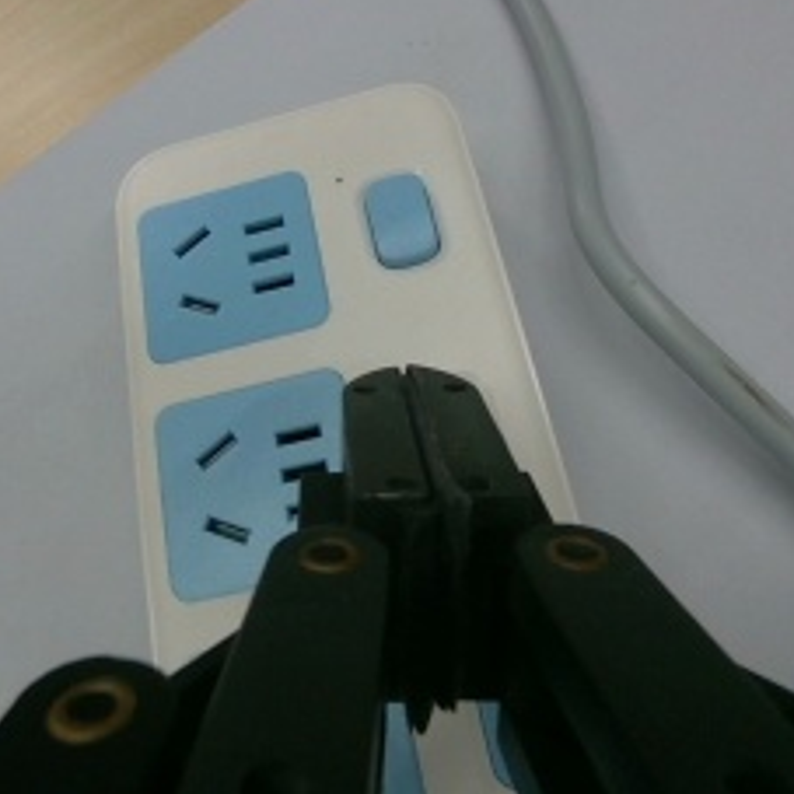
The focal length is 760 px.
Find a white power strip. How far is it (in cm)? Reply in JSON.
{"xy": [337, 362], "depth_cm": 13.2}
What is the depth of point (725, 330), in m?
0.152
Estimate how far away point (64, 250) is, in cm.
18.8
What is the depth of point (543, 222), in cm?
16.7
